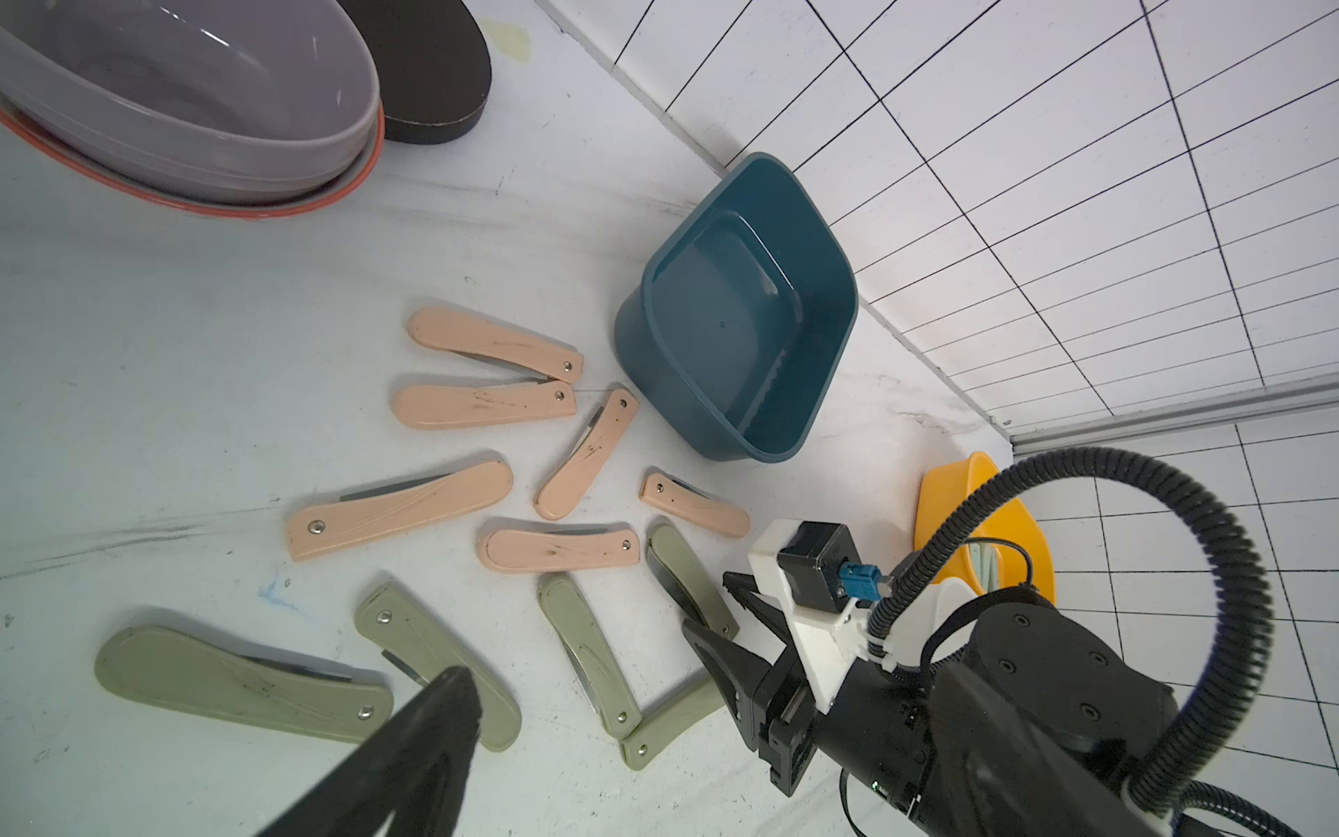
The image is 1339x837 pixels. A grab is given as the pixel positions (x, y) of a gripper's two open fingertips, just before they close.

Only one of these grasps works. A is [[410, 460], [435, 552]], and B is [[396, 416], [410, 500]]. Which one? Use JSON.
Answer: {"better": "A", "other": "finger_hits_object"}

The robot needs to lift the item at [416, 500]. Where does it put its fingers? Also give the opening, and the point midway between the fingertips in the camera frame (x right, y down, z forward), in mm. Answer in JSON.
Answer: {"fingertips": [[404, 467], [425, 551]], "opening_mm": 42, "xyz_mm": [-143, 43, 241]}

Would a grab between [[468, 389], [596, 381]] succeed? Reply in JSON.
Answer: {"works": false, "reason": "finger_hits_object"}

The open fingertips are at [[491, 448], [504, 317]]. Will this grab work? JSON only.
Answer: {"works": true}

